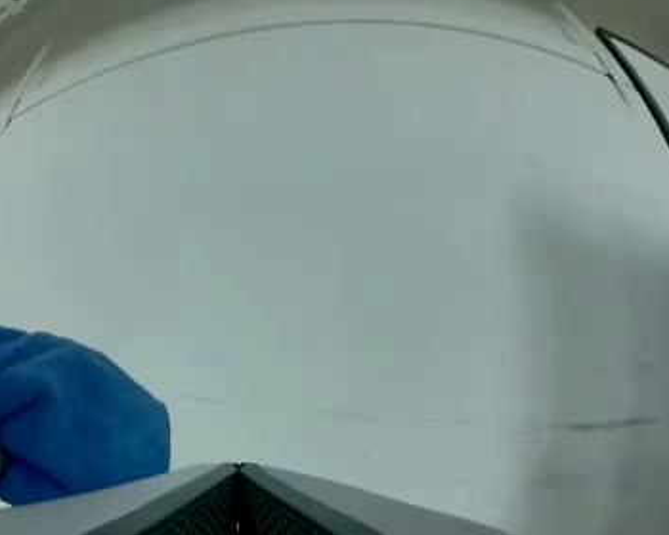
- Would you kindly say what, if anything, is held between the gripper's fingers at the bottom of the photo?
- Nothing can be seen held between the fingers at the bottom of the photo.
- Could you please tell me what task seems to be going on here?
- It looks like a pale, marked surface is being wiped clean.
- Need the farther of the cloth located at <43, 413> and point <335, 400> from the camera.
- Point <335, 400>.
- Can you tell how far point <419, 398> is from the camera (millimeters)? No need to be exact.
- 462mm.
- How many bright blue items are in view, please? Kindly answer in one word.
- One
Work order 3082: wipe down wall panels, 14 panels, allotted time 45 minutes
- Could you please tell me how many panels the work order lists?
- 14 panels
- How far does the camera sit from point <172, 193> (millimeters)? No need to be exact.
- 598mm.
